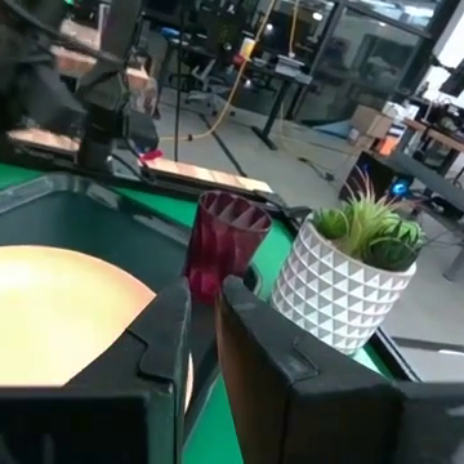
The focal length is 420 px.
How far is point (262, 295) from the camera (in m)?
0.55
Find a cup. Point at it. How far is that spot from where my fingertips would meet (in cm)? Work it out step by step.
Where the fingertips would meet: pixel (211, 301), depth ≈ 10.9 cm
Cup: pixel (227, 259), depth ≈ 47.0 cm
Ahead = object depth - fingertip depth = 47.0 - 10.9 = 36.1 cm
Right of the fingertips ≈ 5.3 cm
Down from the fingertips ≈ 1.5 cm
Straight-line distance = √(ahead² + right² + down²) = √(36.1² + 5.3² + 1.5²) = 36.5 cm
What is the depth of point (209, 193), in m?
0.50
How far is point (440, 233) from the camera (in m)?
3.28
